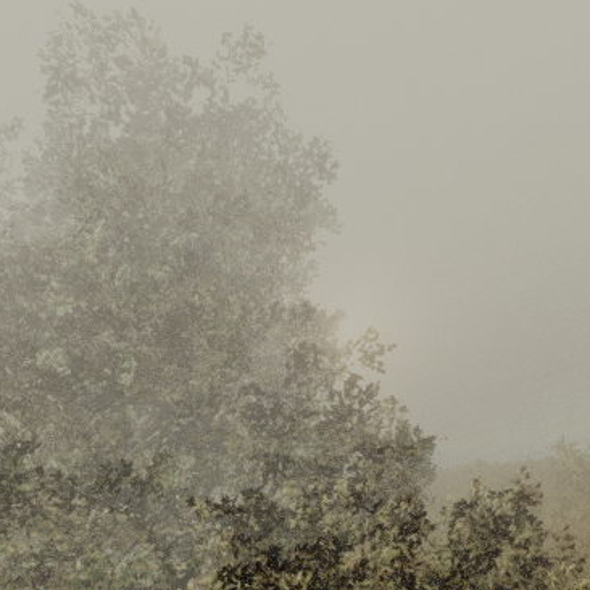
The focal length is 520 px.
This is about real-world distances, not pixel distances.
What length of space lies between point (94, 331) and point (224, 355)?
8.47 ft

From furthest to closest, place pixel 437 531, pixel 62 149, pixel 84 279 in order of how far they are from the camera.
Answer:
pixel 437 531 > pixel 62 149 > pixel 84 279

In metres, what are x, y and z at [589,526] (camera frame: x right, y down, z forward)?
(8.31, 6.54, 13.12)

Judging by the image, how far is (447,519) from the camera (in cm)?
1021

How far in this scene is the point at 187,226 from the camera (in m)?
10.9

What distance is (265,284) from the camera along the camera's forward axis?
13176 mm

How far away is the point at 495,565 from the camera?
8.65m

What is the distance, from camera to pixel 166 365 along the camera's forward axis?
1002cm

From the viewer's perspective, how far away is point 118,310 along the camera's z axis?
30.7 feet

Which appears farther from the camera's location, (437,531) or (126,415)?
(437,531)

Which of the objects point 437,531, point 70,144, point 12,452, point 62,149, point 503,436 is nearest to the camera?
point 12,452

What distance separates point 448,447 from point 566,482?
27603 mm

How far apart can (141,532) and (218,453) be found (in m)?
7.26

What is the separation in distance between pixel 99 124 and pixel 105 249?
4012 millimetres

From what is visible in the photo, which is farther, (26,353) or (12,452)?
(26,353)

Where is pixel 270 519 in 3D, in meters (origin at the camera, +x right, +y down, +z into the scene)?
(-0.47, 4.30, 9.37)

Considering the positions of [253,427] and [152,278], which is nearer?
[152,278]

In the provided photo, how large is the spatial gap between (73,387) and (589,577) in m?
11.4

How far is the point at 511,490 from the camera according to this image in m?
9.79

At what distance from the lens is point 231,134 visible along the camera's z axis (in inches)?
583

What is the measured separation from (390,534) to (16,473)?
5.00 m

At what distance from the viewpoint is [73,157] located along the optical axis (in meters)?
11.5
